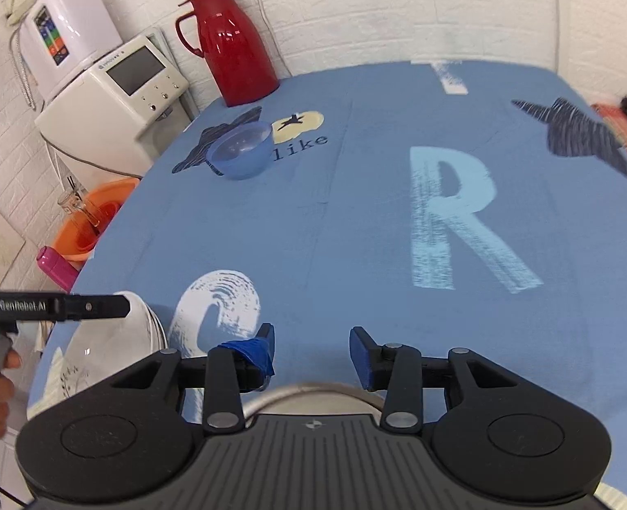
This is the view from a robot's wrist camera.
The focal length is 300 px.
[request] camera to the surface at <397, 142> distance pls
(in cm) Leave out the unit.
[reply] 37.0
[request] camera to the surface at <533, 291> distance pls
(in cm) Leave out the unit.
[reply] 20.4
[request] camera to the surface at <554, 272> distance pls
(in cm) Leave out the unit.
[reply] 20.6
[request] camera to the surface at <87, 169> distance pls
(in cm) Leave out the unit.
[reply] 72.7
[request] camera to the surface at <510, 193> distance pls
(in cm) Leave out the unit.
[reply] 27.0
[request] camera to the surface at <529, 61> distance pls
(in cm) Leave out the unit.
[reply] 45.7
